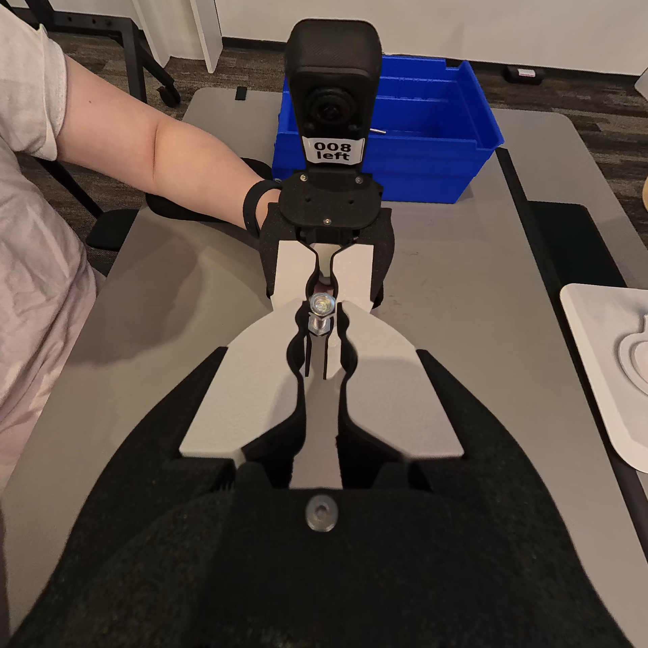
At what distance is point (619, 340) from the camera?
1.098 ft

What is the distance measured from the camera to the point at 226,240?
14.99 inches

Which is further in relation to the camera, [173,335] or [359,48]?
[173,335]

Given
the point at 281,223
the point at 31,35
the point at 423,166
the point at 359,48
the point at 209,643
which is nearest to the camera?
the point at 209,643

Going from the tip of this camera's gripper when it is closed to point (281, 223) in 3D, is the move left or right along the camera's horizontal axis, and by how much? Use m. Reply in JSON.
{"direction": "left", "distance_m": 0.029}

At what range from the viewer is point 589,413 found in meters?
0.298

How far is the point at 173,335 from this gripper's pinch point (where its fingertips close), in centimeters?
24.6

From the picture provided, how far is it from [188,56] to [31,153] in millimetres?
2576

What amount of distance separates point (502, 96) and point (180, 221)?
2.768m

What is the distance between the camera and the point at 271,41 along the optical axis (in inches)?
82.04

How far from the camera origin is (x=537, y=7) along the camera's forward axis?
74.98 inches

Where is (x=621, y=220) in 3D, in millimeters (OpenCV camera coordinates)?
(473, -165, 433)

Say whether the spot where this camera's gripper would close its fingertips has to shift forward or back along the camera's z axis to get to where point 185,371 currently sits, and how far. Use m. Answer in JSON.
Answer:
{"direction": "forward", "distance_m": 0.156}

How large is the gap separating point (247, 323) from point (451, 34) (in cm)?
294.6

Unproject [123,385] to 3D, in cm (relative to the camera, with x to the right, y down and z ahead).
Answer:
(-21.3, 6.6, 28.8)

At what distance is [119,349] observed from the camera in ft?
1.003

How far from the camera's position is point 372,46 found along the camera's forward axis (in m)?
0.120

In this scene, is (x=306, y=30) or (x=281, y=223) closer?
(x=306, y=30)

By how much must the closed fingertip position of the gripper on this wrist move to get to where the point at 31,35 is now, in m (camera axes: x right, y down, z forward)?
(-0.261, -0.248, 0.100)

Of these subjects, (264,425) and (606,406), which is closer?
(264,425)

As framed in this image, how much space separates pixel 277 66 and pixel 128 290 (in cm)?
254.4

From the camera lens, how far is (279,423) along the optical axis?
6.9 centimetres

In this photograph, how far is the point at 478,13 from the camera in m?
1.936

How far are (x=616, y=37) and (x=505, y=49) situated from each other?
2.543 feet

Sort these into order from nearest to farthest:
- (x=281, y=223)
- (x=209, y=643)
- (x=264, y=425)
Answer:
(x=209, y=643) → (x=264, y=425) → (x=281, y=223)

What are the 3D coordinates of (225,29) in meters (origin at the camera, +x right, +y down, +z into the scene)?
(-0.736, -2.194, 2.028)

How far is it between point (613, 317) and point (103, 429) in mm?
605
